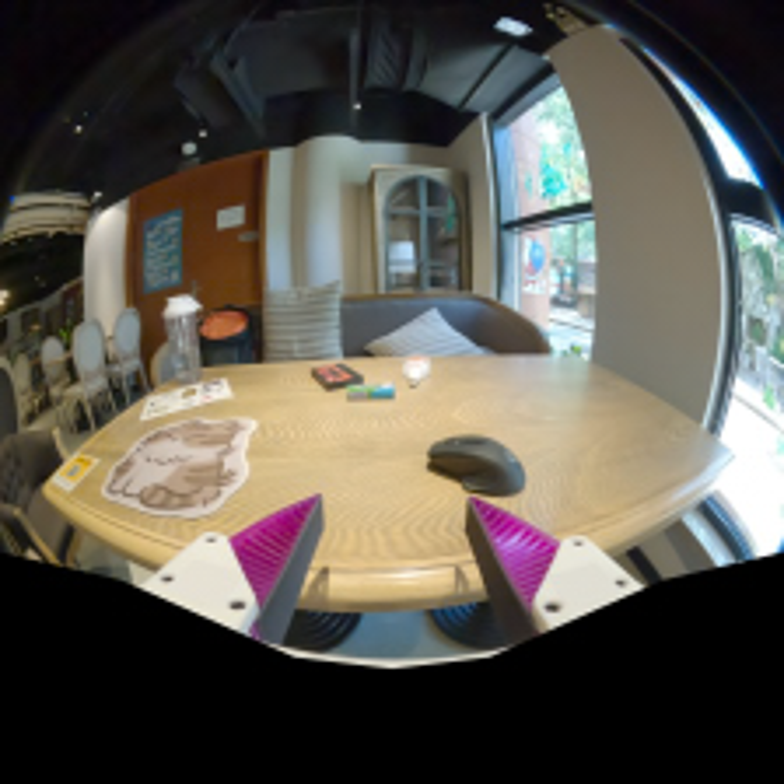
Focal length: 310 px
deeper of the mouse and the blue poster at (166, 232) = the blue poster
